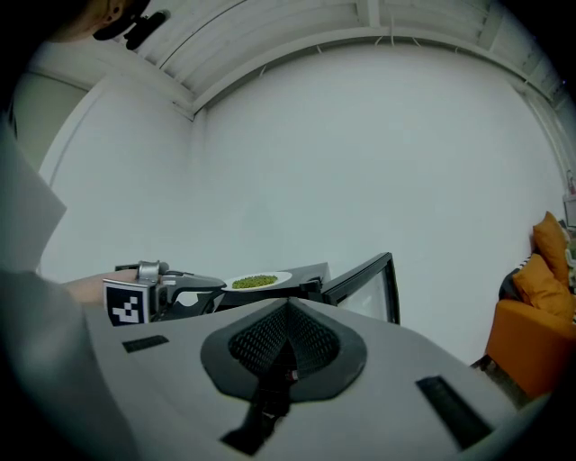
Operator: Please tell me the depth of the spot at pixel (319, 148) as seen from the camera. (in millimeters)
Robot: 611 mm.
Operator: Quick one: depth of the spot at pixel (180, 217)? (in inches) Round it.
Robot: 32 in.
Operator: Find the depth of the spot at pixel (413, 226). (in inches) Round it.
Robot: 17 in.
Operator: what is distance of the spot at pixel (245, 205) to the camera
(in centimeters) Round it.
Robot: 73 cm.
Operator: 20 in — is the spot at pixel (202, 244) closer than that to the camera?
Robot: No.
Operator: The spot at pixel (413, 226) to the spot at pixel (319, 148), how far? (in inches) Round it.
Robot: 22 in.
